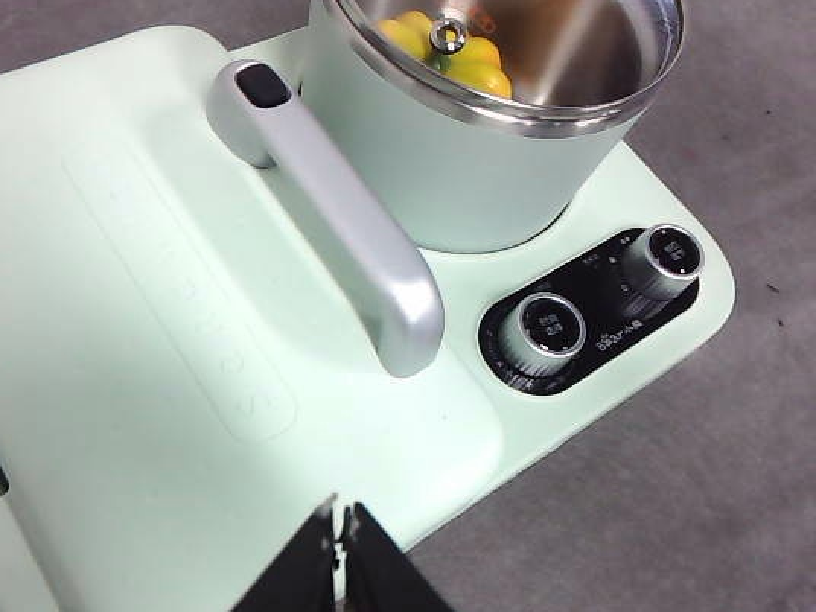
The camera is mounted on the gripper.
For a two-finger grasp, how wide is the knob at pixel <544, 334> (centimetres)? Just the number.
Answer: 3.9
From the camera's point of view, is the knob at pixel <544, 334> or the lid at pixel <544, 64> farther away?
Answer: lid
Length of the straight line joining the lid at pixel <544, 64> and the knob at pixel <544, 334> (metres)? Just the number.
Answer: 0.148
